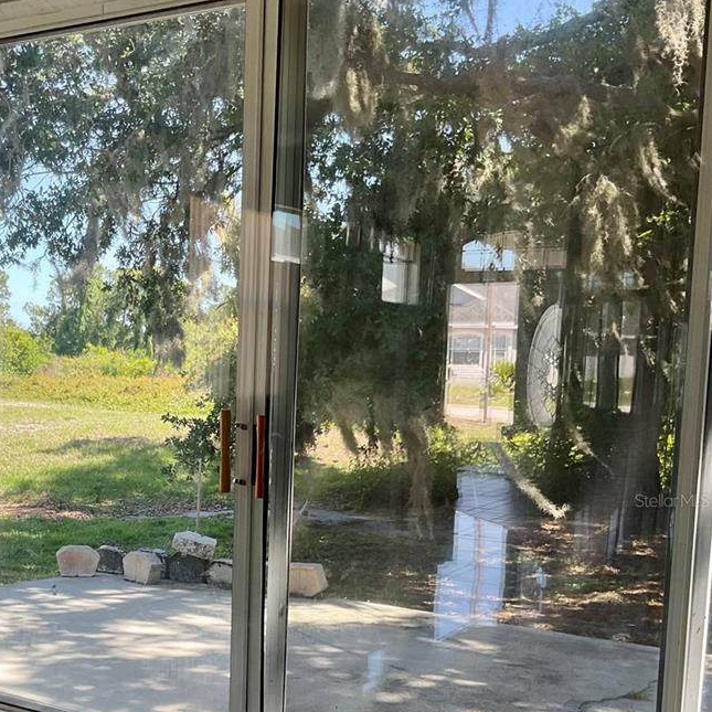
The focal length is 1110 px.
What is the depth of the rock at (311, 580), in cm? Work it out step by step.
Edges: (288, 580), (327, 580)
Real span ≈ 24.2 cm
Apparent span = 327 − 288 = 39 px
Distance from the camera = focal length × real span / apparent span = 1110 × 24.2 / 39 = 688.8 cm
